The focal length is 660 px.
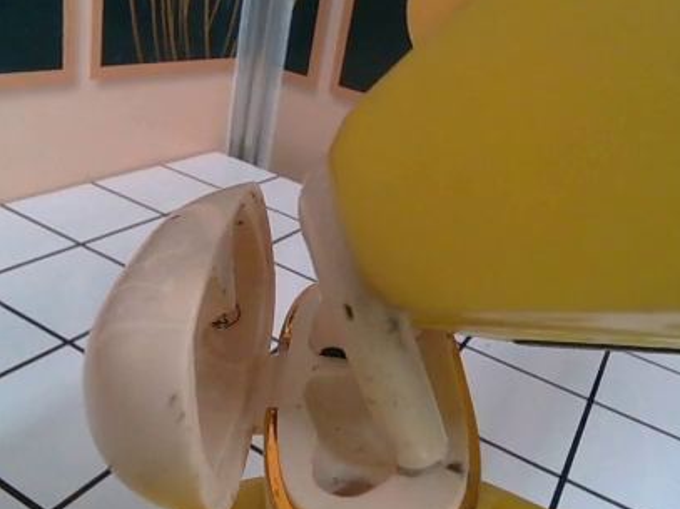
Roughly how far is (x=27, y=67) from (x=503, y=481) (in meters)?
0.491

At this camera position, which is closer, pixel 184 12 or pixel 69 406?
pixel 69 406

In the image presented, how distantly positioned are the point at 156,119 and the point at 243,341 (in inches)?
26.26

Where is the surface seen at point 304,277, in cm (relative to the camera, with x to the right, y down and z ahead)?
(-3.0, 2.0, 56.0)

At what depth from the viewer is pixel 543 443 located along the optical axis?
41.5 centimetres

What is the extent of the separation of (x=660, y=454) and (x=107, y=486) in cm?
34.4

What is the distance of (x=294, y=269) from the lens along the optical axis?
56.9 cm

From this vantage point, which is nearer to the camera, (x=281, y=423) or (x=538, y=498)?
(x=281, y=423)

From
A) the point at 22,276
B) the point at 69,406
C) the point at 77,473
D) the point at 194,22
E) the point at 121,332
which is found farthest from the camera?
the point at 194,22

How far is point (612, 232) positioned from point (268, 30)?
0.801m

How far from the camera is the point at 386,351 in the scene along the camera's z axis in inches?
2.37

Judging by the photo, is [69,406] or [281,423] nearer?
[281,423]

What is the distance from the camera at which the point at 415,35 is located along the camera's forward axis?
73.0cm

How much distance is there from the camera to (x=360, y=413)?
0.243 ft

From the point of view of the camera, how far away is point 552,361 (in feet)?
1.680

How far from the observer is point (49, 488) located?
0.311 meters

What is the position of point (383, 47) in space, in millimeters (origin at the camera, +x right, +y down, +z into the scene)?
(49, -232, 749)

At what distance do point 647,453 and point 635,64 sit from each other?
45.3cm

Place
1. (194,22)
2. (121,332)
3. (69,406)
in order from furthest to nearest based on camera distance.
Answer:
(194,22), (69,406), (121,332)

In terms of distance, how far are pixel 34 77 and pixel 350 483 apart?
1.922 feet

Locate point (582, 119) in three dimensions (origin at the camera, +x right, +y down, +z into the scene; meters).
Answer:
(0.014, -0.008, 0.040)

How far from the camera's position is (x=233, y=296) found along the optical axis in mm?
91

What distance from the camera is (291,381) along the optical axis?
0.078m
